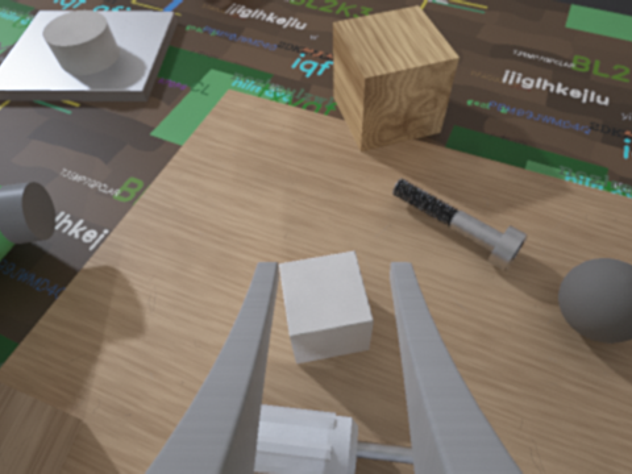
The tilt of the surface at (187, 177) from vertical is 90 deg.
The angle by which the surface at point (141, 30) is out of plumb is 90 deg.
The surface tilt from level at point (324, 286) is 0 deg.
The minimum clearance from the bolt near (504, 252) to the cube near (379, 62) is 1.6 inches.
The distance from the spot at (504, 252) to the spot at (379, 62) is 5.0 inches.
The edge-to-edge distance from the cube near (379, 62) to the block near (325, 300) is 3.9 inches.
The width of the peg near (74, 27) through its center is 1.8 inches.
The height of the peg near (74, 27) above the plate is 0.9 inches.
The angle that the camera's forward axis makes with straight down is 34 deg.
